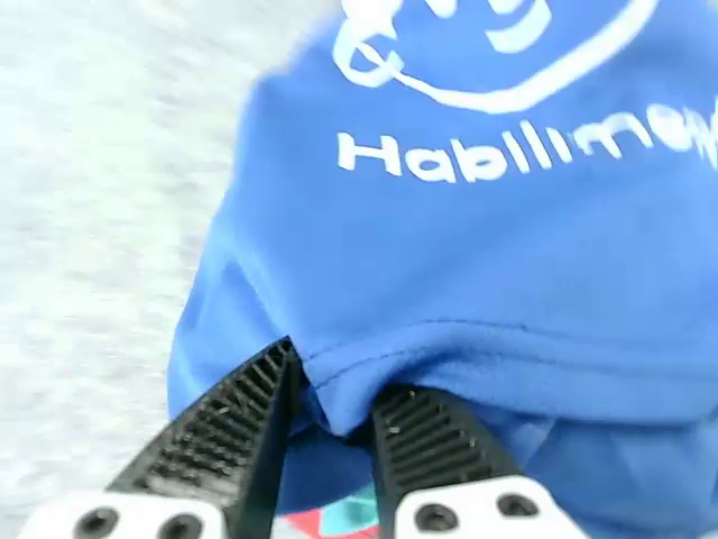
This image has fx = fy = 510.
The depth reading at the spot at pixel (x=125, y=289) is 30.5 centimeters.
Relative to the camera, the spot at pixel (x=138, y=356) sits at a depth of 29.7 centimeters.
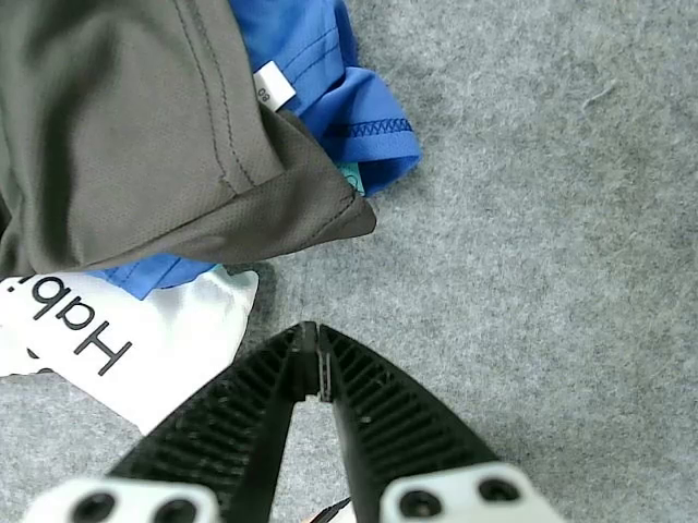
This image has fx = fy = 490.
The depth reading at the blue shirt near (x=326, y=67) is 18.5 centimeters.
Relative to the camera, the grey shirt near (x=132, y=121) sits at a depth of 16.4 centimeters.
